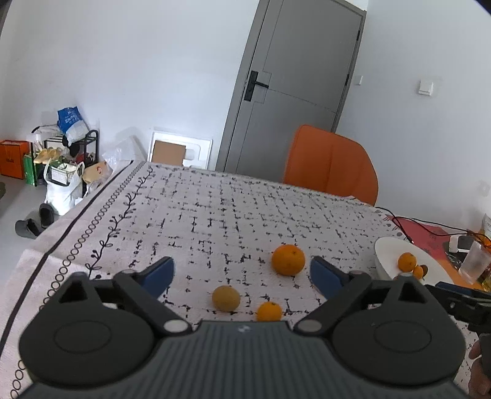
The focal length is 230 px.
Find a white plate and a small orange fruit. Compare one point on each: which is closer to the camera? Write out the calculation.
White plate: pixel (389, 248), depth ≈ 35.7 cm
Small orange fruit: pixel (288, 258), depth ≈ 26.8 cm
Depths: 26.8 < 35.7
Answer: small orange fruit
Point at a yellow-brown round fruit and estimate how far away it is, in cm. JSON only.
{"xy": [226, 298], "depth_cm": 20.4}
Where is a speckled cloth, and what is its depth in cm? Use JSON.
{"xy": [220, 225], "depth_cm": 34.0}
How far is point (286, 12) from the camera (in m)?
1.23
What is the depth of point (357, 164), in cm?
87.6
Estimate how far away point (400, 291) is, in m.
0.07
